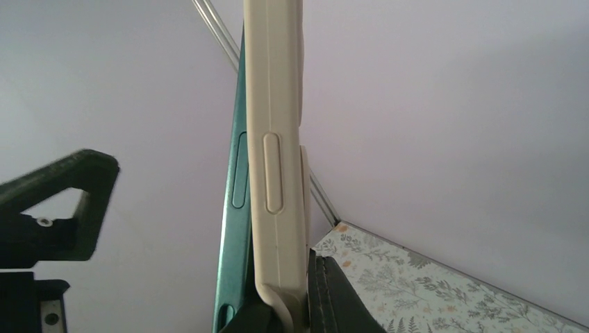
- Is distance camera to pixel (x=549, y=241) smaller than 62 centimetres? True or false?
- true
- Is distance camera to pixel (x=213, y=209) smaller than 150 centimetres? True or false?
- true
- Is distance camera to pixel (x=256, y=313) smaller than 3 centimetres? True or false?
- false
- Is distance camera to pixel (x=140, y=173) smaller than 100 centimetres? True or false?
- true
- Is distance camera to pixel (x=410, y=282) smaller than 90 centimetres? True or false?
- true
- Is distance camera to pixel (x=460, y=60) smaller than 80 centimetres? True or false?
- true
